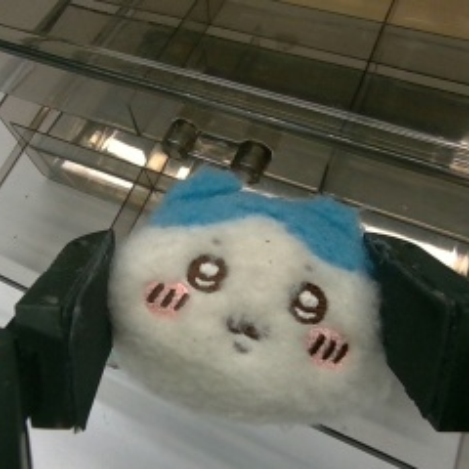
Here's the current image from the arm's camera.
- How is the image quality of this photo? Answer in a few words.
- Slightly soft and grainy
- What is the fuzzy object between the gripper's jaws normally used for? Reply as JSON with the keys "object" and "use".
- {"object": "plush toy", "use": "playing with, cuddling or decoration"}
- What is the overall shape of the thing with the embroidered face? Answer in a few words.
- Rounded, with two small ears
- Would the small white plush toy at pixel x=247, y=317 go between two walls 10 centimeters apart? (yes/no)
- Yes.
